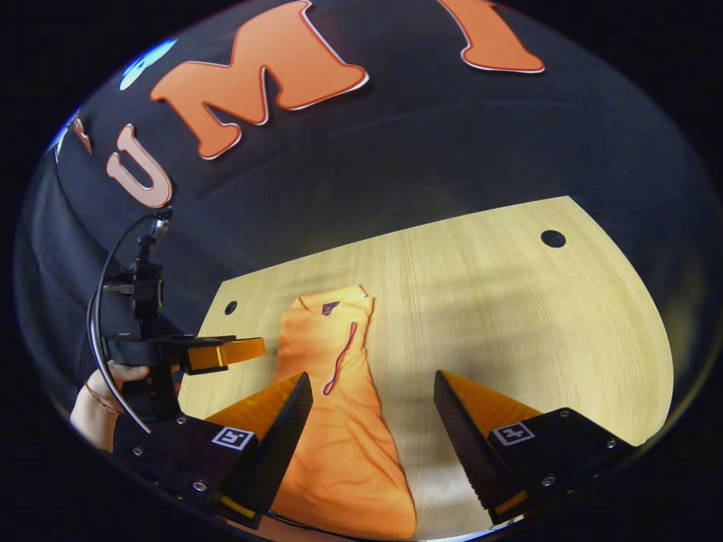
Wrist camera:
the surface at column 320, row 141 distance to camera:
14.6 inches
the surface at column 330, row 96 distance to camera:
11.3 inches
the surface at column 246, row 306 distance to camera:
24.6 inches
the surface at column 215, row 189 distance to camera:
18.0 inches
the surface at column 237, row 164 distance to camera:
15.9 inches
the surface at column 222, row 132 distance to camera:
12.8 inches
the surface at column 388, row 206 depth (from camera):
20.3 inches
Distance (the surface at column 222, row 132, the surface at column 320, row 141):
7.7 inches
